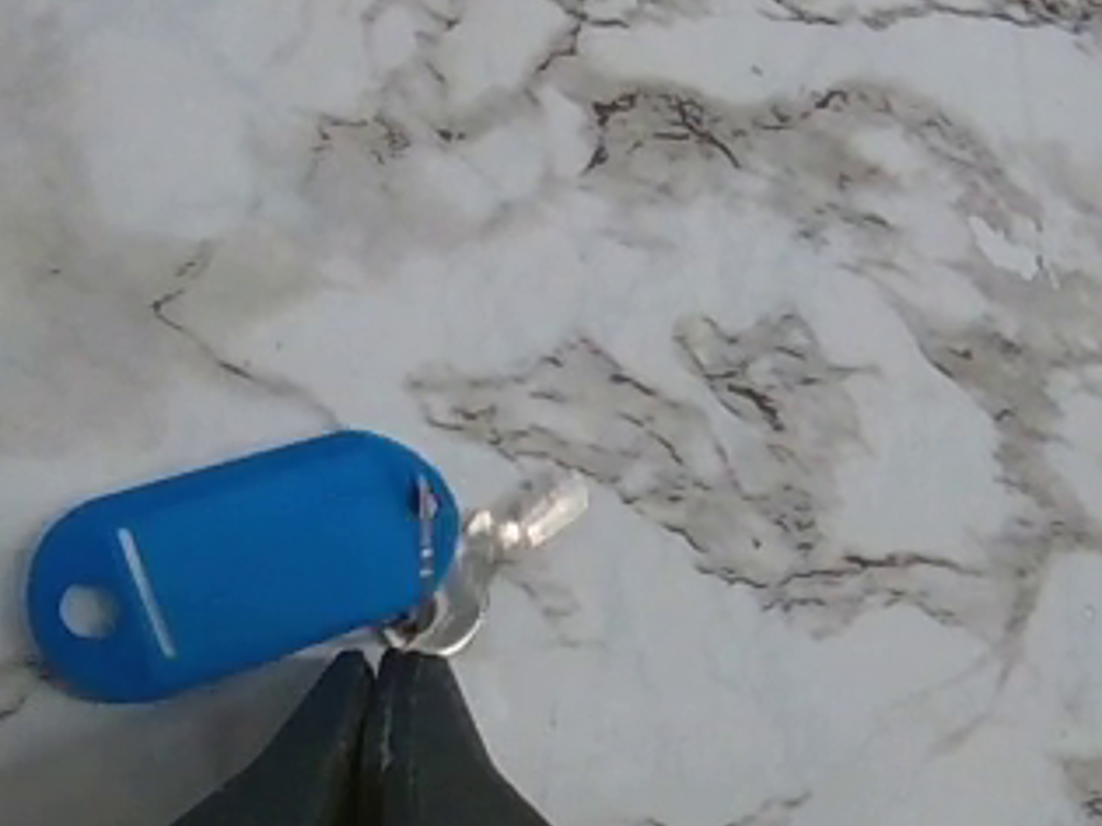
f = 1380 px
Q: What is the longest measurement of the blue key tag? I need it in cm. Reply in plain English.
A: A ruler laid along the blue key tag would read about 4.9 centimetres.
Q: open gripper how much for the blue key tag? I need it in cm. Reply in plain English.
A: The width of the blue key tag is 2.1 centimetres.
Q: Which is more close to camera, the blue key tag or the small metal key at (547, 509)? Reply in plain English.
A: Comparing the blue key tag and the small metal key at (547, 509), the smaller distance from the camera belongs to the blue key tag.
